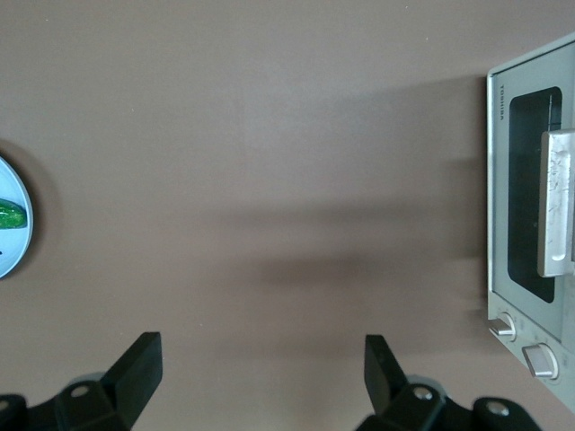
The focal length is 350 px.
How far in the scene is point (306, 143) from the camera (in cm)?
48.8

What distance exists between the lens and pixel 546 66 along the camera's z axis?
340mm

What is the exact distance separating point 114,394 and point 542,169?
36.1 centimetres

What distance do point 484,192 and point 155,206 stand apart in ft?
1.567

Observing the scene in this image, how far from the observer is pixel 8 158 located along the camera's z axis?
19.79 inches

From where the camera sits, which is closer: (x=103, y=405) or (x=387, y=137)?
(x=103, y=405)

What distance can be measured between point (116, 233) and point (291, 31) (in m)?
0.385

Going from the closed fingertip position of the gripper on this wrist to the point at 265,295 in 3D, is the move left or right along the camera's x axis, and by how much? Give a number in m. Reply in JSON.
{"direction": "left", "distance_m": 0.030}

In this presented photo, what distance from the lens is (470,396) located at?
0.551 meters

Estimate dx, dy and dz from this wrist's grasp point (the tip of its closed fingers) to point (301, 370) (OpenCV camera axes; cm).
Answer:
(2.6, 19.3, 39.5)

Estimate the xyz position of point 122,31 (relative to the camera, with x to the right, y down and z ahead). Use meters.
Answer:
(-0.230, -0.252, 0.468)

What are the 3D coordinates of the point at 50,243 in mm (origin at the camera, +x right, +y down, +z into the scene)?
(-368, 43, 524)

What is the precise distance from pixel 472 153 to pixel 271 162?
0.283m

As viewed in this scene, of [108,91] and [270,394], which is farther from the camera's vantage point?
[270,394]

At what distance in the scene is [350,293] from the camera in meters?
0.525

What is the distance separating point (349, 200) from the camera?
1.643 feet

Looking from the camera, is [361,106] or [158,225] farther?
[158,225]

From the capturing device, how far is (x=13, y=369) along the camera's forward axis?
1.854 ft

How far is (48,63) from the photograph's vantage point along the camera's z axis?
0.478 meters

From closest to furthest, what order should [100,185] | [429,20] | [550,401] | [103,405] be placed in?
[103,405] < [429,20] < [100,185] < [550,401]

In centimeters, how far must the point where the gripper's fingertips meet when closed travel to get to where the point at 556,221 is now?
29.8

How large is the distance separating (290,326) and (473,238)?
0.305 metres

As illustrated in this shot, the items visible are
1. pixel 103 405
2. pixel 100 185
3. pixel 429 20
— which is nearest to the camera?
pixel 103 405

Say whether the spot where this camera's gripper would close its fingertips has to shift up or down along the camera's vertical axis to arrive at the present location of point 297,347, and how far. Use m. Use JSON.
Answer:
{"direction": "down", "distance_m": 0.153}

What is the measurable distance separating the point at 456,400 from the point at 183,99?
62.7 centimetres

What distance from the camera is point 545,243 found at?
1.036 feet

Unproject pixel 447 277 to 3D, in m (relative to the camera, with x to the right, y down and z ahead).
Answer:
(0.235, 0.092, 0.517)
